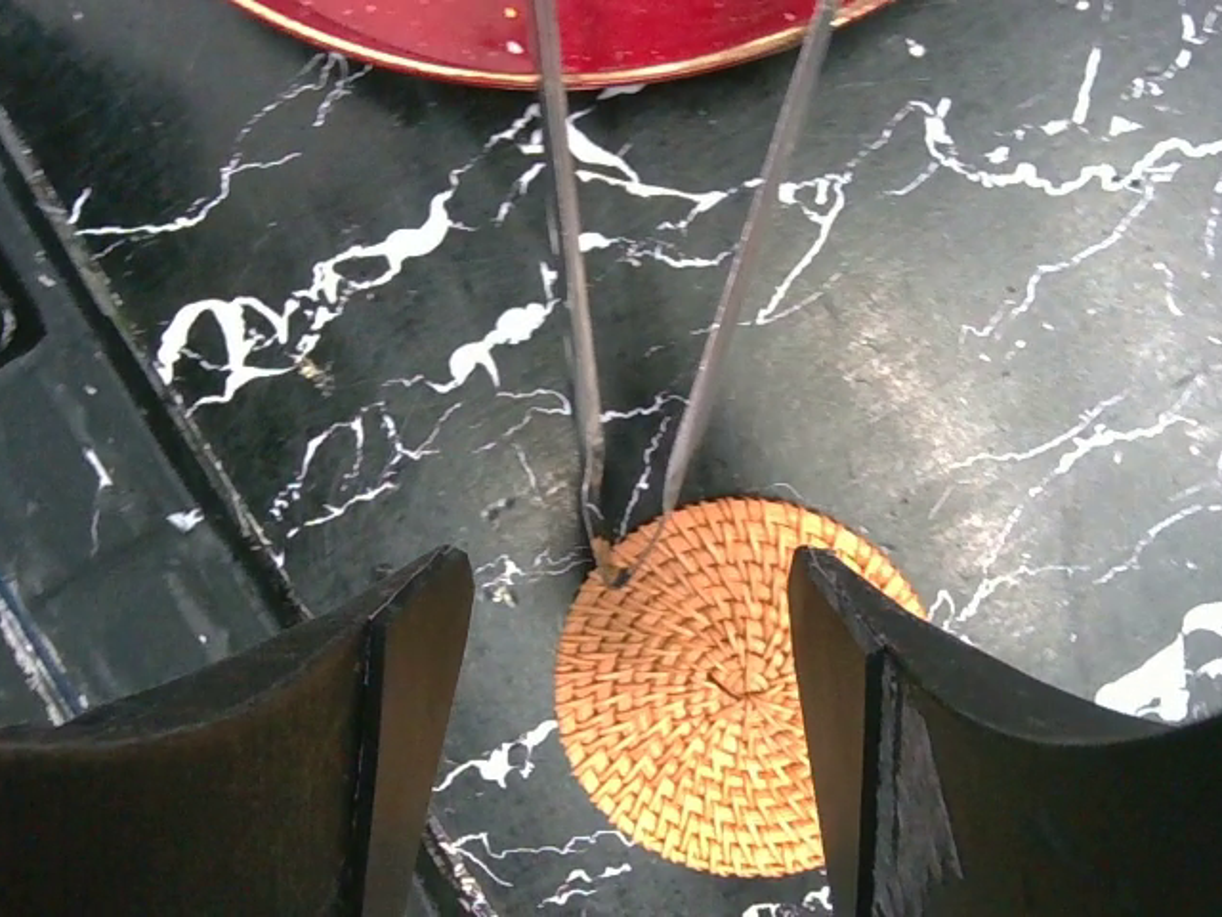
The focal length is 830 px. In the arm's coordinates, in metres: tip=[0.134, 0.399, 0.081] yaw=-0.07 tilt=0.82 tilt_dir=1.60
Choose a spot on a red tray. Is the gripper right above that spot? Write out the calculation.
Red tray: pixel (680, 42)
Where the gripper would land: (656, 524)
Error right in the picture ≈ 0.007 m
Error up in the picture ≈ 0.116 m
Picture right, in the arm's axes = (cos(yaw), sin(yaw)) = (cos(-0.07), sin(-0.07)) = (0.998, -0.070)
Picture up, in the arm's axes = (-sin(yaw), cos(yaw)) = (0.070, 0.998)
Move = error right × picture right + error up × picture up = 0.007 × (0.998, -0.070) + 0.116 × (0.070, 0.998) = (0.015, 0.115) m
Target = tip + move = (0.134, 0.399) + (0.015, 0.115) = (0.149, 0.514) m
Length of the move = √(0.015² + 0.115²) = 0.116 m
Lined up (within 0.02 m)? 0.116 ≥ 0.02, so no
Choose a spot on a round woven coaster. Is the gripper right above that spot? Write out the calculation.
Round woven coaster: pixel (674, 669)
Where the gripper would land: (656, 524)
Error right in the picture ≈ 0.005 m
Error up in the picture ≈ -0.038 m
Picture right, in the arm's axes = (cos(yaw), sin(yaw)) = (cos(-0.07), sin(-0.07)) = (0.998, -0.070)
Picture up, in the arm's axes = (-sin(yaw), cos(yaw)) = (0.070, 0.998)
Move = error right × picture right + error up × picture up = 0.005 × (0.998, -0.070) + (-0.038) × (0.070, 0.998) = (0.002, -0.038) m
Target = tip + move = (0.134, 0.399) + (0.002, -0.038) = (0.136, 0.361) m
Length of the move = √(0.002² + (-0.038)²) = 0.038 m
Lined up (within 0.02 m)? 0.038 ≥ 0.02, so no
